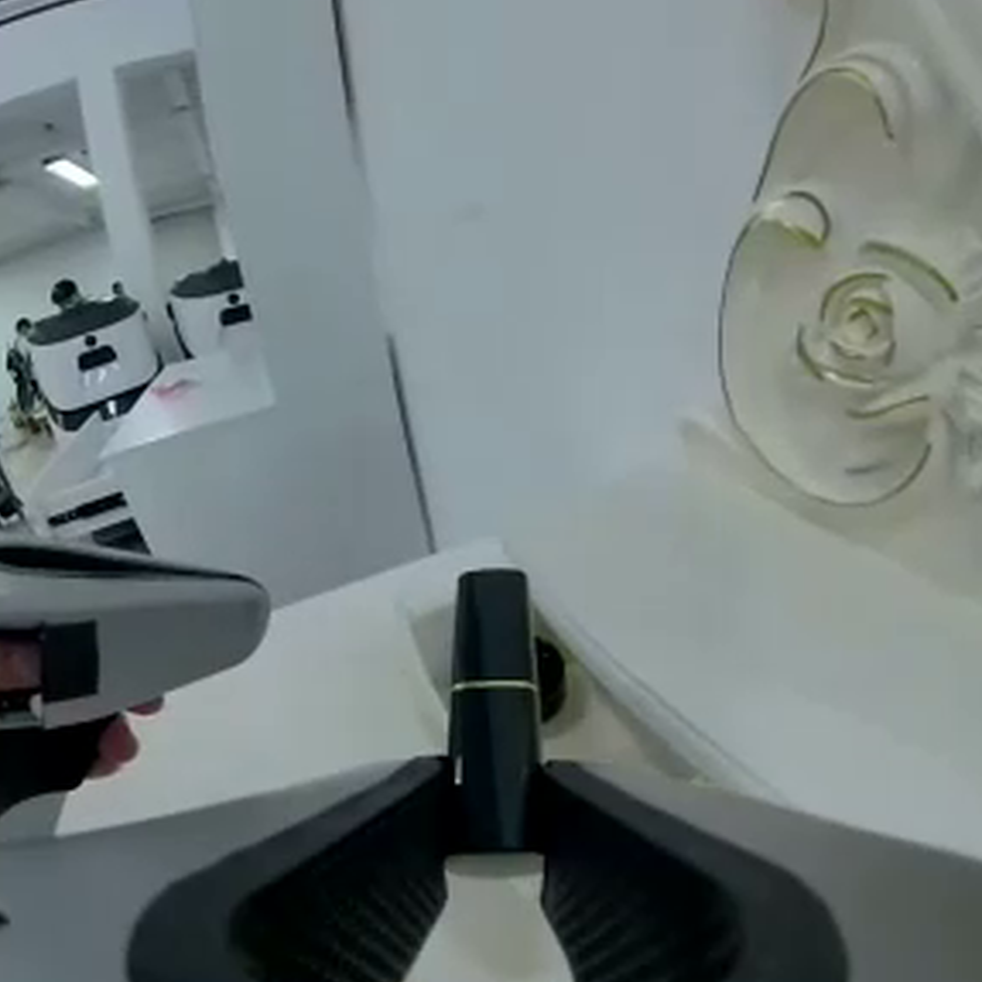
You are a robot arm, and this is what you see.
Prompt: Edge to edge, how wide is the tube at (494, 699) (m)? A rough figure will do.
Response: 0.02 metres

Prompt: If I'm looking through this camera, how far away is the tube at (494, 699) (m)? A rough figure will do.
Response: 0.12 metres

